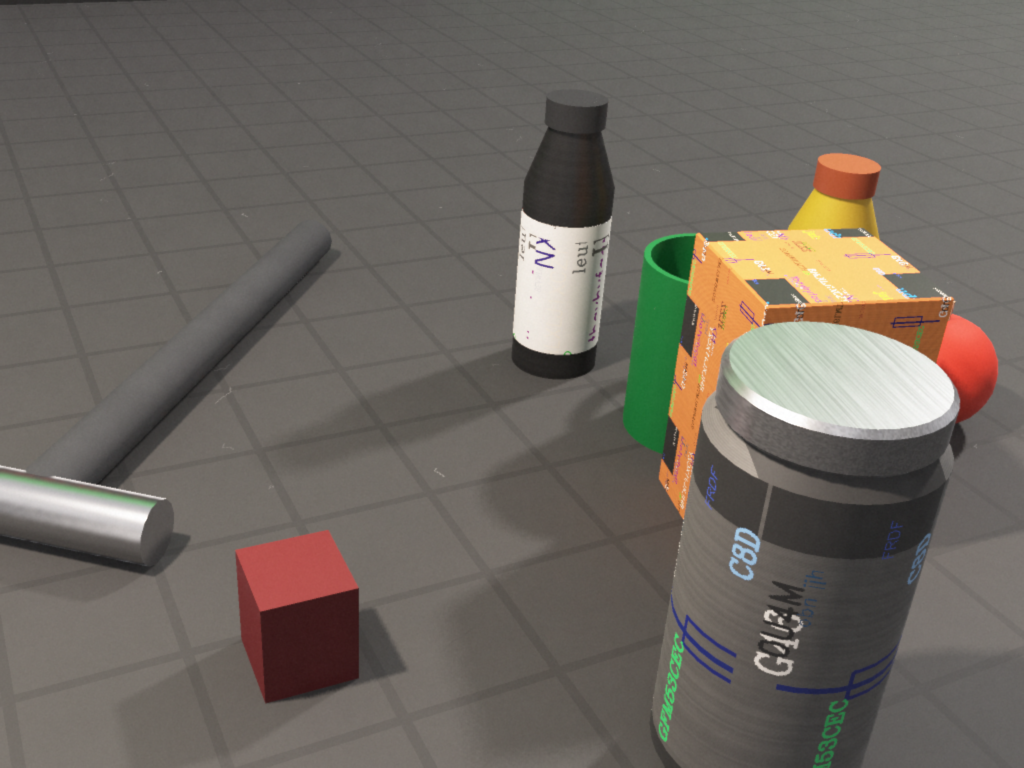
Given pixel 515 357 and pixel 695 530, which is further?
pixel 515 357

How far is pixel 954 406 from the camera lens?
30.4 cm

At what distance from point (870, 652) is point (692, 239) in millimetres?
271

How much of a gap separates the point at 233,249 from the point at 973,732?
20.12 inches

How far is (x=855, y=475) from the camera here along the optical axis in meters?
0.294

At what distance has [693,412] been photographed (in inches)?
18.94

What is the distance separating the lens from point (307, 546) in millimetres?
402

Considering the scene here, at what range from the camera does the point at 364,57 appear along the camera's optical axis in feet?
3.812

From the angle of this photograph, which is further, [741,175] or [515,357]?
[741,175]

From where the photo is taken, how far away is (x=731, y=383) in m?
0.309

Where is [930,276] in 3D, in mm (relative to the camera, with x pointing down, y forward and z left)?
(-71, 758, -278)

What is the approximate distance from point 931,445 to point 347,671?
214 mm

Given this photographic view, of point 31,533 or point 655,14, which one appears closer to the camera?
point 31,533

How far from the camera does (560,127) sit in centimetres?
54.6

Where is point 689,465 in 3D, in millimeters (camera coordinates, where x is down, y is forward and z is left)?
(35, 489, -76)

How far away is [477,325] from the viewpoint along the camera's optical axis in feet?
2.140

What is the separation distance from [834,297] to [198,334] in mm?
313
